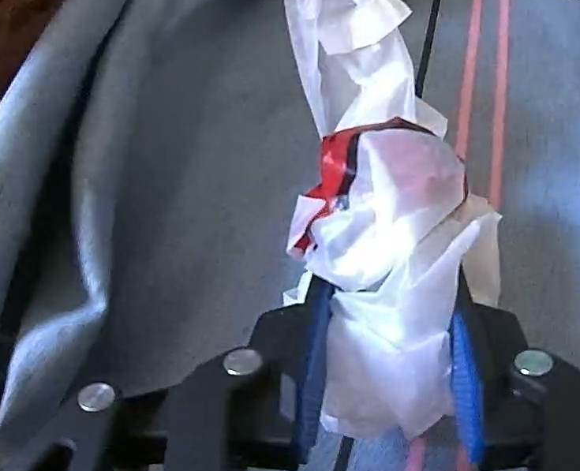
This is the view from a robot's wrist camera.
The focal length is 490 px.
Which sits further from the lens, point column 33, row 371 or point column 503, row 426?
A. point column 33, row 371
B. point column 503, row 426
A
What's the depth of point column 447, row 280 in this frame?
A. 97 mm
B. 371 mm
C. 151 mm
D. 237 mm
A
Looking at this photo, what's the depth of point column 192, row 72?
A. 206 mm
B. 142 mm
C. 68 mm
D. 98 mm
A
Distance of point column 15, row 96 from the lens?
A. 177 mm
B. 115 mm
B
In terms of distance to the camera, which is greater: point column 118, row 290 or point column 358, row 217?
A. point column 118, row 290
B. point column 358, row 217
A
